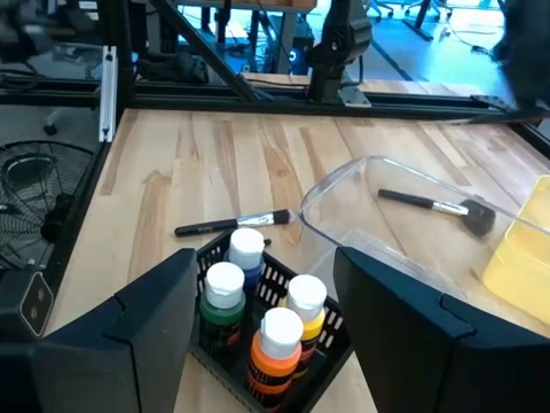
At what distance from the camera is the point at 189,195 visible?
1.574ft

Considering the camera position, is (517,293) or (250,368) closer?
(250,368)

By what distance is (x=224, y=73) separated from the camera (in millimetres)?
628

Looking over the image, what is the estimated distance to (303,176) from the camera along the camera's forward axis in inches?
21.47

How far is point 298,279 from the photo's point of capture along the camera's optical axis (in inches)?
10.66

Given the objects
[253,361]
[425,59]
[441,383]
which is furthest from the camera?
[425,59]

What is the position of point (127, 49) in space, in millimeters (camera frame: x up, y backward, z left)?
(248, -569, 233)

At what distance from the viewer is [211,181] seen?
19.97 inches

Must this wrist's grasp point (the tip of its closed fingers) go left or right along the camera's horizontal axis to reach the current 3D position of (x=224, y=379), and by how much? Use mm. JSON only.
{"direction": "left", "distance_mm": 36}

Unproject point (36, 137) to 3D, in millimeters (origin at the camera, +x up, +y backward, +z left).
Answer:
(385, -1947, 1326)

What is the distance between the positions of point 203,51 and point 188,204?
28.0 centimetres

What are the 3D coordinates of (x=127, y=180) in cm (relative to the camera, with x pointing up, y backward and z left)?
(3.5, -48.4, 19.8)

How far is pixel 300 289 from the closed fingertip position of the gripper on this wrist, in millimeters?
161

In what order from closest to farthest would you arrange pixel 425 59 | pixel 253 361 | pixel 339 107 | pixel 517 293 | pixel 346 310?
1. pixel 346 310
2. pixel 253 361
3. pixel 517 293
4. pixel 339 107
5. pixel 425 59

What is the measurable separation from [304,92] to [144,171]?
363 millimetres

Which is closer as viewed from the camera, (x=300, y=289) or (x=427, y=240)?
(x=300, y=289)

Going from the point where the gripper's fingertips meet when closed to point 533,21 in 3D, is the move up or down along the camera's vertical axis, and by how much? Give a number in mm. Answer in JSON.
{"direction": "up", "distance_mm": 230}

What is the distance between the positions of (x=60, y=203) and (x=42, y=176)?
4.07 inches

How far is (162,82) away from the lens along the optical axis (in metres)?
0.688

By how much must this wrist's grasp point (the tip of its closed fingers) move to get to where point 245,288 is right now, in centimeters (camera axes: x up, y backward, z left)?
(-4.9, -19.5, 2.4)

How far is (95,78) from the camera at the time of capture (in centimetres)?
65.4

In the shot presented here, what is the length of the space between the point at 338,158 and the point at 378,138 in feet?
0.372

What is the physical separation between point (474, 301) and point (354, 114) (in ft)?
1.328

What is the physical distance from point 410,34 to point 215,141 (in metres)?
4.423

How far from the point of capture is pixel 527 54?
43.9 cm

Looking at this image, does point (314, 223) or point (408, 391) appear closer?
point (408, 391)

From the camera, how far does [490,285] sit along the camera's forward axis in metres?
0.424
